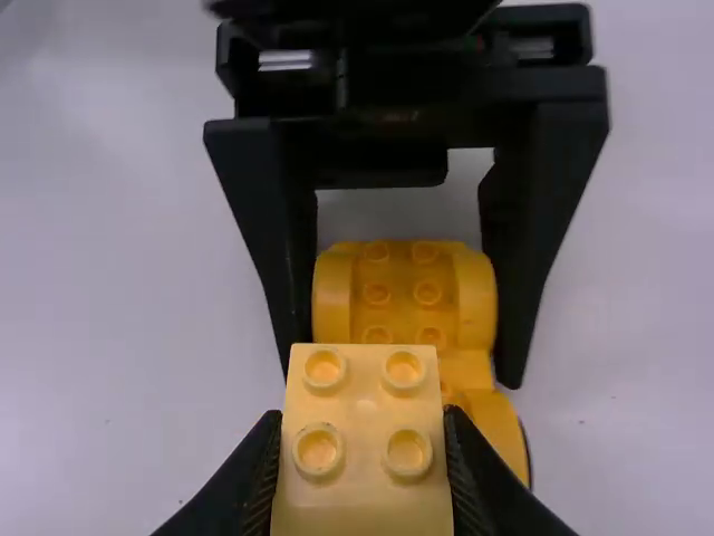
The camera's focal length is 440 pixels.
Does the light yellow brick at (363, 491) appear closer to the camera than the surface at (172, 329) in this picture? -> Yes
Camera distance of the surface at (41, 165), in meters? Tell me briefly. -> Relative to the camera, the surface at (41, 165) sits at a depth of 0.213 meters.
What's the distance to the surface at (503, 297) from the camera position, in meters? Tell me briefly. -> The camera sees the surface at (503, 297) at a depth of 0.126 meters.
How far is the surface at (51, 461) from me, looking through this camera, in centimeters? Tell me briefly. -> In this image, the depth of the surface at (51, 461) is roughly 13.6 centimeters.
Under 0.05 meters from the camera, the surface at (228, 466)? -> No
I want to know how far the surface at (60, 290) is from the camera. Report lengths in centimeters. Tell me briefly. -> From the viewpoint of this photo, the surface at (60, 290) is 17.2 centimeters away.
